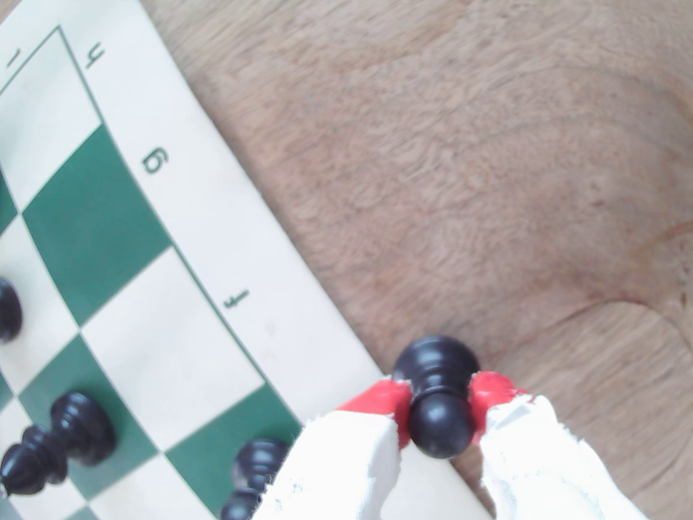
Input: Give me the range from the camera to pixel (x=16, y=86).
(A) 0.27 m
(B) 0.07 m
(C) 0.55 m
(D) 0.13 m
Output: (D)
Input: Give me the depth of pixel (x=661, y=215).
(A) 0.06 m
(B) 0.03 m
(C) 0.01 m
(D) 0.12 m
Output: (D)
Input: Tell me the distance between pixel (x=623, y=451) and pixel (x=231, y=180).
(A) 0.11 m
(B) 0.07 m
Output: (A)
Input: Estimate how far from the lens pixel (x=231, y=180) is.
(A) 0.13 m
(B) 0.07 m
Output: (A)
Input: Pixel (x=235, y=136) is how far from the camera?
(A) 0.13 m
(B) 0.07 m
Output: (A)
